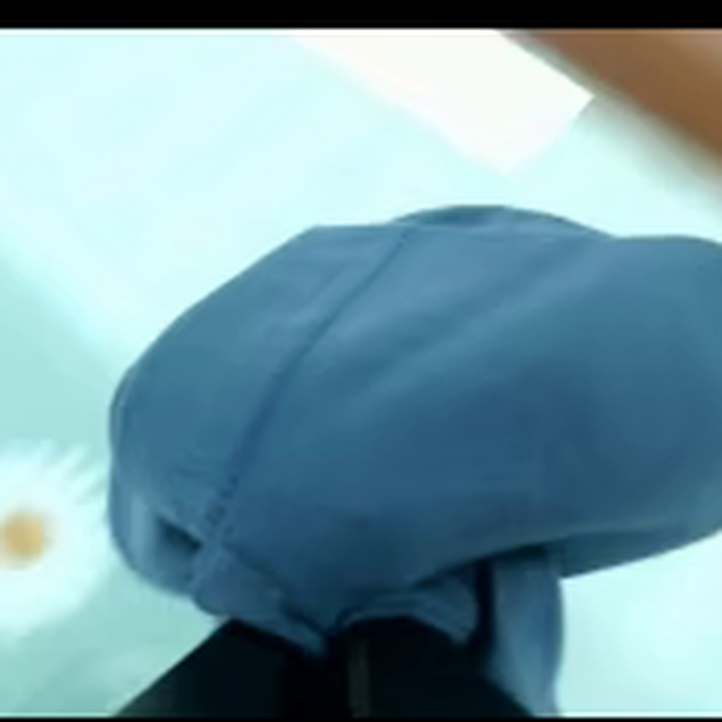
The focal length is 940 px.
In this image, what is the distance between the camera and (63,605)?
1.753 feet

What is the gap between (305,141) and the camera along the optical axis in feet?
2.145

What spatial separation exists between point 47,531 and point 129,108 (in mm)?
314

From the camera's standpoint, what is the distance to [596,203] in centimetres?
61.8

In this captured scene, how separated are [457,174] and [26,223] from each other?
298mm

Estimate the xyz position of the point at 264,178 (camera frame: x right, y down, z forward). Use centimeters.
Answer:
(-6.6, -12.4, 64.7)

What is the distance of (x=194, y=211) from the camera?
2.110 feet

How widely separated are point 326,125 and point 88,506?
0.303 metres

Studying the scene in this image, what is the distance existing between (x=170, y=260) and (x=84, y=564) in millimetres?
209

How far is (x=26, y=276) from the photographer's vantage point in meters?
0.632

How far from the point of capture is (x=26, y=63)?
71.3 cm

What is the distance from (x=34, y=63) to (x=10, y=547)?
37.3cm

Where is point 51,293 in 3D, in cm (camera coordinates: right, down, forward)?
(-20.8, -4.6, 62.5)

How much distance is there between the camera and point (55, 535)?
0.552 m

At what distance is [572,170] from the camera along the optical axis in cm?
62.7

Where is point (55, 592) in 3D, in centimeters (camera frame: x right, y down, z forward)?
(-18.0, 13.6, 53.8)

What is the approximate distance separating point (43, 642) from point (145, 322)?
0.688 ft

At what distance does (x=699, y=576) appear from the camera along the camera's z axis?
0.508 m
